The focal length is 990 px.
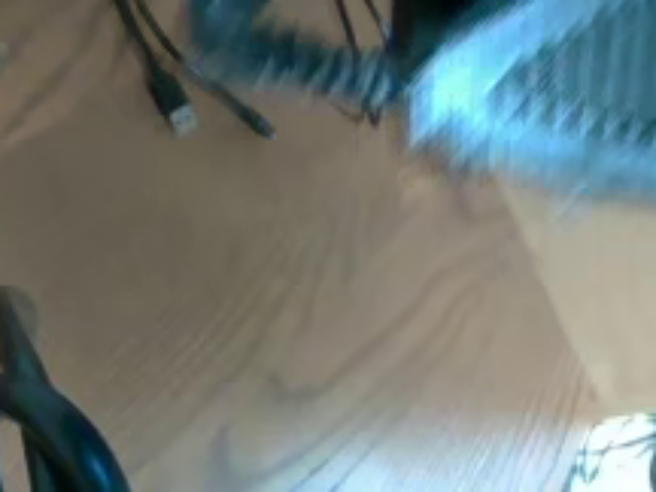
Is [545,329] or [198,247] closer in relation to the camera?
[198,247]

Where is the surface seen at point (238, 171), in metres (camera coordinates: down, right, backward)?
(-0.044, -0.055, -0.599)

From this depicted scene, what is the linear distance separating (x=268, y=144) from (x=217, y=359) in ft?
0.535

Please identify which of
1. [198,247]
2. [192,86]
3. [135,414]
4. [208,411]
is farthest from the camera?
[192,86]

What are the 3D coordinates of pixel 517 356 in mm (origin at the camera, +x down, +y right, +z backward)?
(93, 149, -851)

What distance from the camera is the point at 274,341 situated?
1.902ft

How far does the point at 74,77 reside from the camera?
0.503 metres

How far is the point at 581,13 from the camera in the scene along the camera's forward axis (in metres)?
0.162

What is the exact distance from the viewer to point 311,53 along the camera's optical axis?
231mm

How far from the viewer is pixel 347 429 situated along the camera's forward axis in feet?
2.022

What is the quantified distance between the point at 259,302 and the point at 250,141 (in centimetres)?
10.4

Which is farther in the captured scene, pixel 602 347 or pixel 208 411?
pixel 602 347

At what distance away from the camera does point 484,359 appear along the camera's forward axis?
0.797 meters

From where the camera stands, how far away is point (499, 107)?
163mm

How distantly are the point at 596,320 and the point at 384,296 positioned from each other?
12.16 inches

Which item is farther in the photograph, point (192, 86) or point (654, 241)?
point (654, 241)

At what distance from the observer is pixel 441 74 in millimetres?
156

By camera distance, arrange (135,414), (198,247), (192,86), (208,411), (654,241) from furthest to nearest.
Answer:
1. (654,241)
2. (192,86)
3. (198,247)
4. (208,411)
5. (135,414)

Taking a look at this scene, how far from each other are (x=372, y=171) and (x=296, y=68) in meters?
0.506

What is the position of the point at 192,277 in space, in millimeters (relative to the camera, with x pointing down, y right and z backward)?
(17, -74, -535)

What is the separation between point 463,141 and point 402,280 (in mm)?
567

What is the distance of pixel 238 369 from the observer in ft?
1.788

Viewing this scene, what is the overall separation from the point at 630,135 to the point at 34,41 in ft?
1.235
